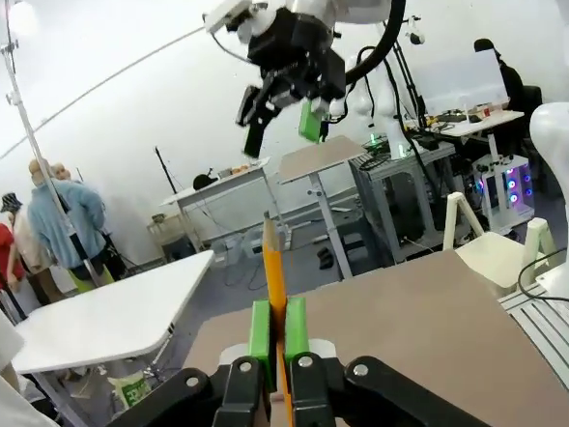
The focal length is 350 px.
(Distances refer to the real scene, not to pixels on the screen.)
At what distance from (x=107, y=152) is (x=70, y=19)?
1.961 meters

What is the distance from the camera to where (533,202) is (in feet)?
7.674

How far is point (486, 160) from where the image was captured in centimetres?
216.8

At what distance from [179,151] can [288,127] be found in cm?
135.3

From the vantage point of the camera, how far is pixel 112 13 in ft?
11.604

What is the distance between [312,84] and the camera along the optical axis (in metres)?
0.351

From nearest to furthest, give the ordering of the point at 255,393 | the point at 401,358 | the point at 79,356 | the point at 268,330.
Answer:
1. the point at 255,393
2. the point at 268,330
3. the point at 401,358
4. the point at 79,356

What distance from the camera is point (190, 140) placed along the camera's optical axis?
13.337 feet

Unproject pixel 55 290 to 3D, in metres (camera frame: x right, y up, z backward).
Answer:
(-2.340, -0.762, -2.991)

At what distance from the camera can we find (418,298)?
598 millimetres

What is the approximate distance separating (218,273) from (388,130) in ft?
7.548

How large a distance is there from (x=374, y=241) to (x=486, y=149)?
1081 mm

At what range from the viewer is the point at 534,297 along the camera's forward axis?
616 millimetres

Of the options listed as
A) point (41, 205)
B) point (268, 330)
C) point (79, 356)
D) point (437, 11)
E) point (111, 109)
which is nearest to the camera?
point (268, 330)

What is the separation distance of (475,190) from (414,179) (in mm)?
642

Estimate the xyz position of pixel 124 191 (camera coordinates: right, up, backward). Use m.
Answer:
(-2.104, 0.302, -4.280)

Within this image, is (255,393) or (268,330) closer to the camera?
(255,393)

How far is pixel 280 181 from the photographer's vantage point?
2180 mm

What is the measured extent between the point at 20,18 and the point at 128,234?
3.701m

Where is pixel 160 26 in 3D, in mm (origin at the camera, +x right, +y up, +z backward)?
(-1465, 2265, -3627)

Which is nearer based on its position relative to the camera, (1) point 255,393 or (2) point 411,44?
(1) point 255,393

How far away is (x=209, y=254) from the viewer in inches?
50.11

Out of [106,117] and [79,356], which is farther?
[106,117]
